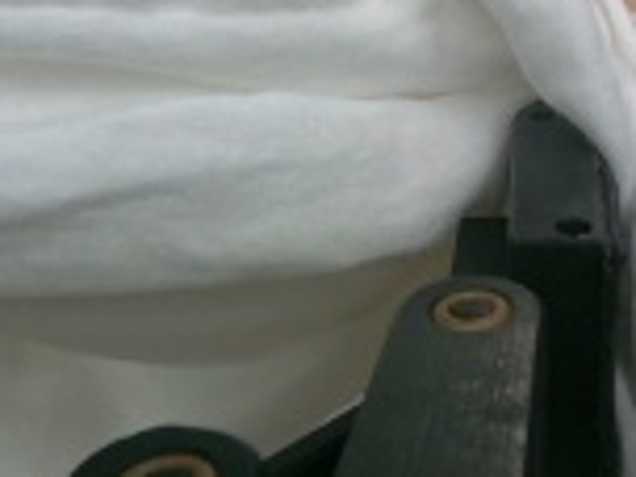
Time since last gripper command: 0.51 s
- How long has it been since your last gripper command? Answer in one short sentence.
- It has been 0.51 s since my last gripper command.
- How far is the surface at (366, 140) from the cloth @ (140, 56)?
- 2.7cm
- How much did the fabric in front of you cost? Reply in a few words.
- Can't tell from the photo.
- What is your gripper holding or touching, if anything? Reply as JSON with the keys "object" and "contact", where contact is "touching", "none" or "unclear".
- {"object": "white cloth", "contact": "touching"}
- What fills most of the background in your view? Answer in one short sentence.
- Most of the background is pale, softly folded fabric.
